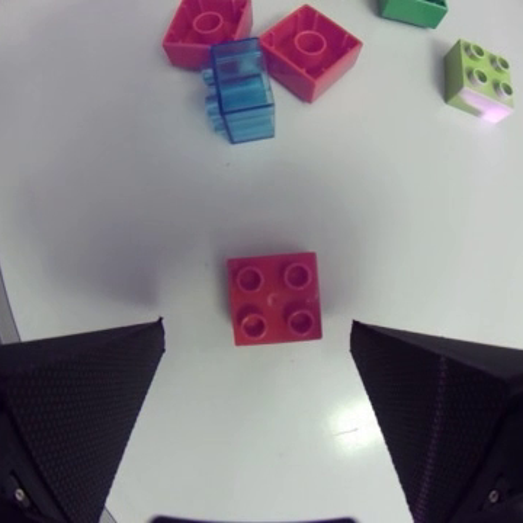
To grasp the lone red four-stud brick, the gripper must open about 3.2 cm.
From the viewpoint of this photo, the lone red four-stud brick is 11.5 cm away.
